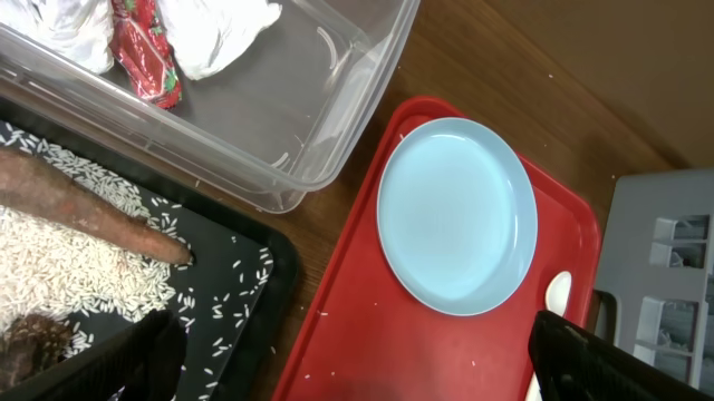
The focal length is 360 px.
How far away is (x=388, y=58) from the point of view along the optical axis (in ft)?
0.738

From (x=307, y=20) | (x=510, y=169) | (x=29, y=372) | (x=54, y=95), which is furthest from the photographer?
(x=510, y=169)

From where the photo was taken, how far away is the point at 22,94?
23.1cm

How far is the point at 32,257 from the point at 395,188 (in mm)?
263

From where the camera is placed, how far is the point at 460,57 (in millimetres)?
388

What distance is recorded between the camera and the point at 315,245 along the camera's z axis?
30.1 cm

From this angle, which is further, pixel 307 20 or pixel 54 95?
pixel 307 20

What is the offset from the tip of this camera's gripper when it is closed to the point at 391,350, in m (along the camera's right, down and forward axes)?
(0.030, 0.095, 0.217)

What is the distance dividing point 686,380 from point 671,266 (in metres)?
0.110

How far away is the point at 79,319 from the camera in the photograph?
0.230 meters

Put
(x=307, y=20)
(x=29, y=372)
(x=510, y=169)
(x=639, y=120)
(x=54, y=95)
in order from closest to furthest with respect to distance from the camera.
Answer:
(x=29, y=372), (x=54, y=95), (x=307, y=20), (x=510, y=169), (x=639, y=120)

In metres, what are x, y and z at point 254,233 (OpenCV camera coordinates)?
(-0.078, 0.024, 0.273)

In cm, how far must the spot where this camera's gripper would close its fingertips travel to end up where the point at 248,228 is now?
19.4

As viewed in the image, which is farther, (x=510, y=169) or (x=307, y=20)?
(x=510, y=169)

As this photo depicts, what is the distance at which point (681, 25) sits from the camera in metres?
0.359

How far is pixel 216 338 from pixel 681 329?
0.425m

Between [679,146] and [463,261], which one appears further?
[679,146]

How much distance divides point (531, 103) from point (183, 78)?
36.9 cm

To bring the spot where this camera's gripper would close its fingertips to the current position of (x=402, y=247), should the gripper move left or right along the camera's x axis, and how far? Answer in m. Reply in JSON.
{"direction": "right", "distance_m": 0.041}

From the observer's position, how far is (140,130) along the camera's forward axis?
0.827ft

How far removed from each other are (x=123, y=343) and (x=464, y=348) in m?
0.328

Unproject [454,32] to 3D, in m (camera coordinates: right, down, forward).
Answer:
(0.104, -0.183, 0.389)

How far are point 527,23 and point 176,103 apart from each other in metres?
0.389

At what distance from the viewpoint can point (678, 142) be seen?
0.496m

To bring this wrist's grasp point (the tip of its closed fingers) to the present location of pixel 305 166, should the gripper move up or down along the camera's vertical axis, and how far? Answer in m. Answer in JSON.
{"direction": "up", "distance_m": 0.060}

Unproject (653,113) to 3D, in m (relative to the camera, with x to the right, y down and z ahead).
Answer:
(0.386, -0.116, 0.467)

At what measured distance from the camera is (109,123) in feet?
0.809
